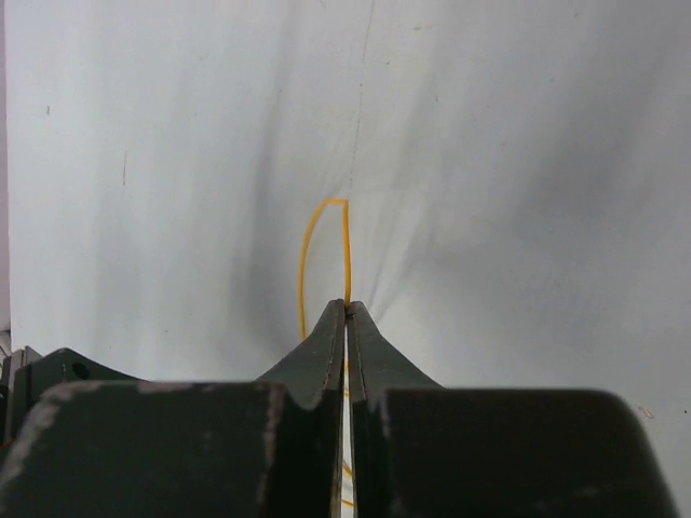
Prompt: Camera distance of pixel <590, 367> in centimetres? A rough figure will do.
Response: 14

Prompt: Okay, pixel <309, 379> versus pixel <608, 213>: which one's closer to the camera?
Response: pixel <309, 379>

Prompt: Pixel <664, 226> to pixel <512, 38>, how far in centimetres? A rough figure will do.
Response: 8

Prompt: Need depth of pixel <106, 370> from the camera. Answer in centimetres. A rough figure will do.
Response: 17

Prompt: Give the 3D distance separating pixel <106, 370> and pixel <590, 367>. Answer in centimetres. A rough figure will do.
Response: 18

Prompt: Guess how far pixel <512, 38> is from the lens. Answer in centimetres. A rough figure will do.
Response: 14

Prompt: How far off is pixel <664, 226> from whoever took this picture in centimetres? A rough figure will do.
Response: 13

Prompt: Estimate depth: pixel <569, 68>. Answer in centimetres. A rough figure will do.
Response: 14

